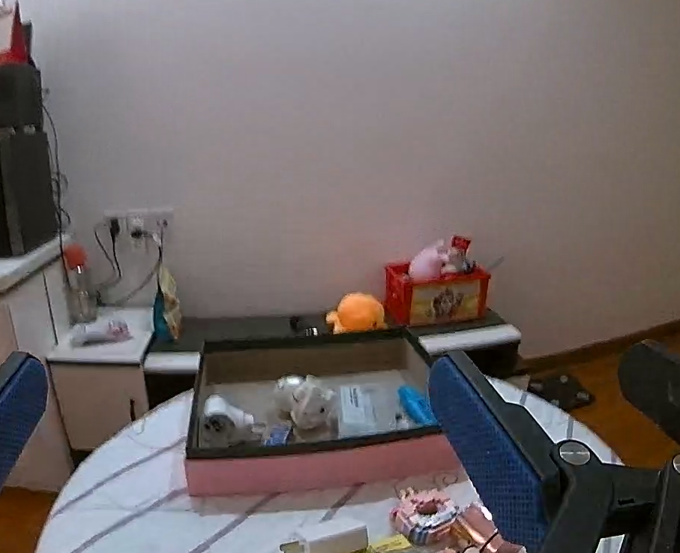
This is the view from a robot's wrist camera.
What's the camera depth reading for the spot at x=514, y=432?
[A] 8.6 centimeters
[B] 4.5 centimeters

[A]

The spot at x=318, y=55 is how far from the spot at x=514, y=432?
[A] 82.5 centimeters
[B] 152.4 centimeters

[B]

what is distance of the spot at x=29, y=159 to the camera
[A] 51.6 centimeters
[B] 236.2 centimeters
[C] 110.4 centimeters
[D] 24.1 centimeters

[C]

camera to the spot at x=318, y=55 distance pls
[A] 140.6 centimeters
[B] 71.8 centimeters
[C] 275.3 centimeters

[A]

Need to know if the spot at x=234, y=482 is further from the camera than the spot at x=366, y=23.
[A] Yes
[B] No

[B]

